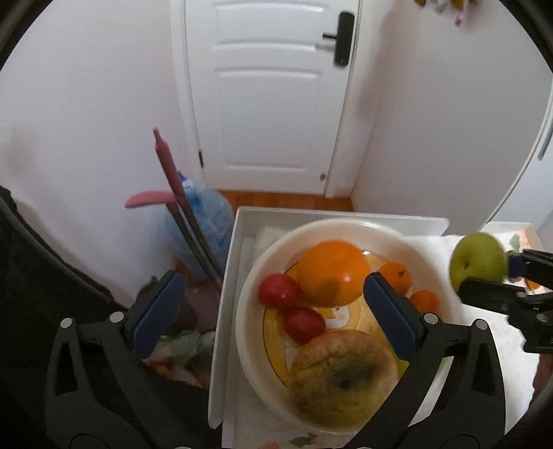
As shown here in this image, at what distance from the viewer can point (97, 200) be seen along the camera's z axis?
43.6cm

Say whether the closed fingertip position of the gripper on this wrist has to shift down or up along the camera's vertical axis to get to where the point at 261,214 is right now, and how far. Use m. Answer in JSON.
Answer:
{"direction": "up", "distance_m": 0.033}

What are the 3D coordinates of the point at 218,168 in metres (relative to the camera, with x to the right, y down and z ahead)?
(-0.335, -0.262, 1.215)

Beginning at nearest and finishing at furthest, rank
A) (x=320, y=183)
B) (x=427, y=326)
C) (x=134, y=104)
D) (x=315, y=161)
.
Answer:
1. (x=427, y=326)
2. (x=134, y=104)
3. (x=315, y=161)
4. (x=320, y=183)

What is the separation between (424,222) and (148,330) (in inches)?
10.82

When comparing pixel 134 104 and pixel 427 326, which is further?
pixel 134 104

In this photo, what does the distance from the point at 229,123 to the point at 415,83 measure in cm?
87.5

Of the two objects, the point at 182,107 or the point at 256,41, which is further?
the point at 182,107

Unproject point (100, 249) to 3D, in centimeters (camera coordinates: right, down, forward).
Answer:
(-49.5, 10.4, 44.5)

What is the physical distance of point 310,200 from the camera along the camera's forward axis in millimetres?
1325

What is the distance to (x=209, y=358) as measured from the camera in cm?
49.6

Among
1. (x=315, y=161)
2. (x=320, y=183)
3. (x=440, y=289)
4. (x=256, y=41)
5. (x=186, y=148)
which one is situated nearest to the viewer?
(x=440, y=289)

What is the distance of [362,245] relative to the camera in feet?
0.665

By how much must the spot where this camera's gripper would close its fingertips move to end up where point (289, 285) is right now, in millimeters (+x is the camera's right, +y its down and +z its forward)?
(11, 21, 27)

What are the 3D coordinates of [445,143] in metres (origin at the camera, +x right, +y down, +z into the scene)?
(0.519, -0.211, 0.471)

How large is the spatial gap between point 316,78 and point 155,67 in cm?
68.7

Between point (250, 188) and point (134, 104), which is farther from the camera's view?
point (250, 188)

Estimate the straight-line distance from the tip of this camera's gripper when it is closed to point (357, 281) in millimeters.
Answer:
68

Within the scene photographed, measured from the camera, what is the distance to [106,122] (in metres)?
0.417

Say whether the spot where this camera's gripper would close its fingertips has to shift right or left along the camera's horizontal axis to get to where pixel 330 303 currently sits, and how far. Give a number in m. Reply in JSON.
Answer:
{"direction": "right", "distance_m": 0.041}

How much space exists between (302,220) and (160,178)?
2.661ft

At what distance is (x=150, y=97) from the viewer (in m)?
0.614

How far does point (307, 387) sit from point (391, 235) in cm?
16.2

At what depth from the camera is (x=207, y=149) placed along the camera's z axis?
1.108m

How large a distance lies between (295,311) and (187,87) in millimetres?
1035

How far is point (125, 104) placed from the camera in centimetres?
48.5

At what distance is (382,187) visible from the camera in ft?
3.044
